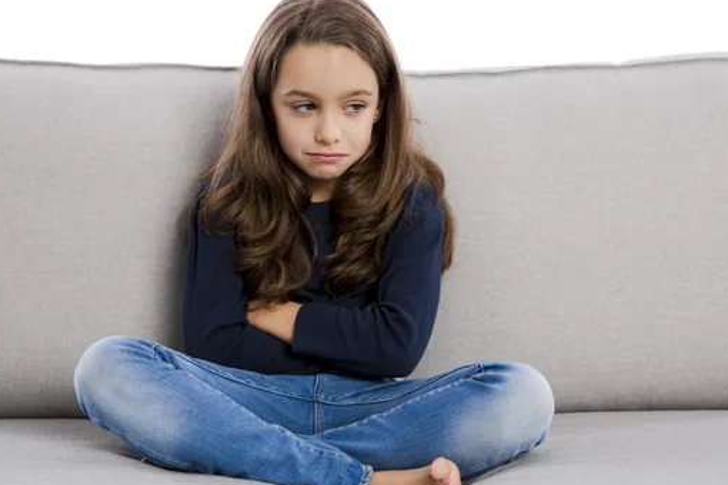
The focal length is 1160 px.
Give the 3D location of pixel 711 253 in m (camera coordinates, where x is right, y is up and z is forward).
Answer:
(0.55, -0.02, 1.84)

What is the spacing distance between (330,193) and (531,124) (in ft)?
1.13

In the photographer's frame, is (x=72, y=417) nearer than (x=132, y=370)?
No

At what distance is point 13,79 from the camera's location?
6.09 feet

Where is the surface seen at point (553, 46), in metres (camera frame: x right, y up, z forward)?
(0.45, 0.46, 2.75)

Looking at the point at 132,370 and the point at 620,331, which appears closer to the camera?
the point at 132,370

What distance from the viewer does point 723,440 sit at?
154 cm

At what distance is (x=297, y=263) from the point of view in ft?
5.83

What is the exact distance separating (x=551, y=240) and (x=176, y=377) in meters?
0.67

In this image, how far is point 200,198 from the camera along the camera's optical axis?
1.81 metres

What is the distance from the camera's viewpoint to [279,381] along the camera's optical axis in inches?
66.3

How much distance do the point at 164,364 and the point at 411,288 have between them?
0.40 m

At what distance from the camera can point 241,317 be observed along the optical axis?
175 centimetres

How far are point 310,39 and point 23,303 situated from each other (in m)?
0.59

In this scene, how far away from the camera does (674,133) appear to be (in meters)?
1.88

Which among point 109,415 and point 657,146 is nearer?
point 109,415

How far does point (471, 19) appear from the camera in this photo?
2.76m

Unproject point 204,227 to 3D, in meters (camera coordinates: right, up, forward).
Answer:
(-0.24, 0.02, 1.77)

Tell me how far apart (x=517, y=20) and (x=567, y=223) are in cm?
104

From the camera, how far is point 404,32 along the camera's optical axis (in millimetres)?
2760

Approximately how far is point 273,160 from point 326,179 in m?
0.09
